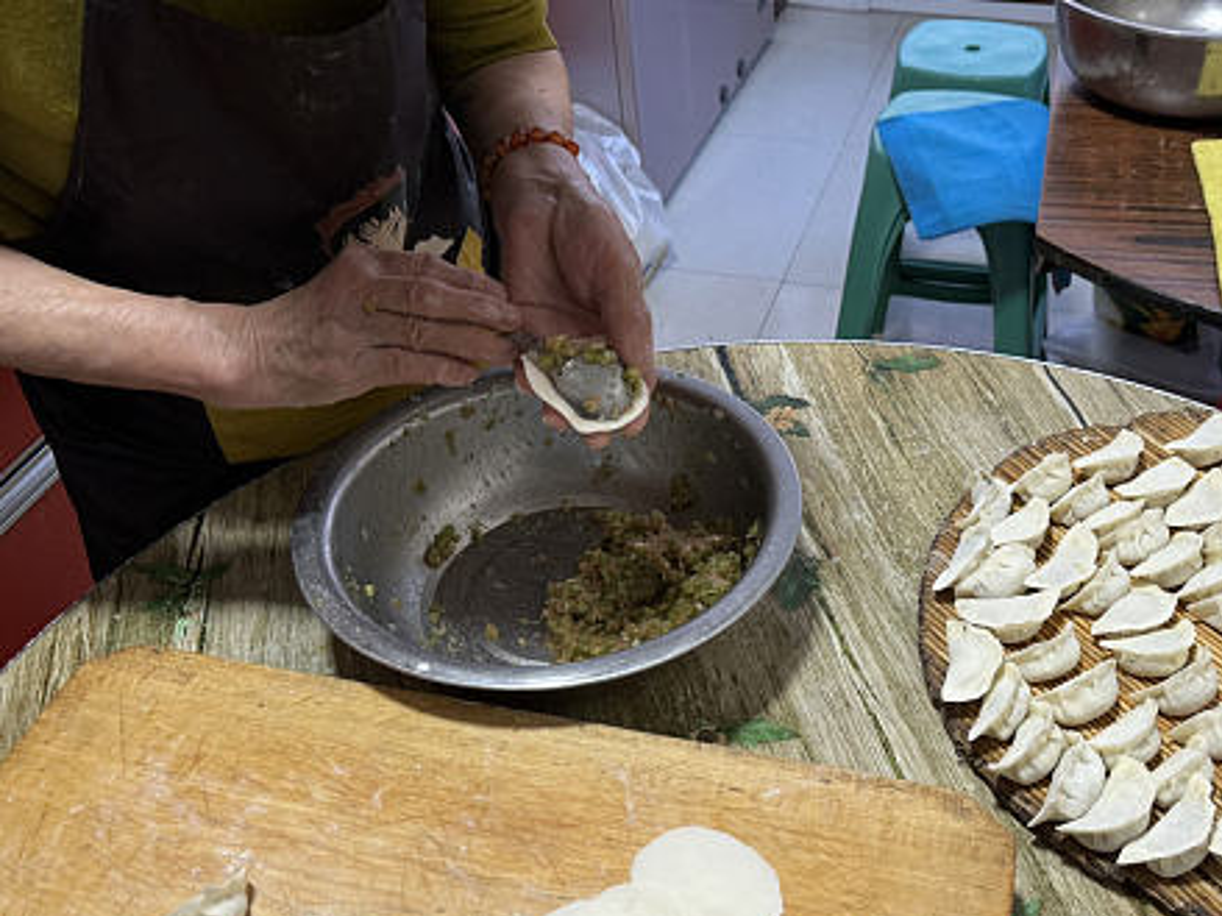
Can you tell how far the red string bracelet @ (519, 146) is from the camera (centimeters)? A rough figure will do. ~105 cm
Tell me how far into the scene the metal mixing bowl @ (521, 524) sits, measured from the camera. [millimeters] ~1066 mm
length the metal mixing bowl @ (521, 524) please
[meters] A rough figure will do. ~0.31 m
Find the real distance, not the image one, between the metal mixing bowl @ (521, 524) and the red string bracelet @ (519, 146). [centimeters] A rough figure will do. ~24 cm
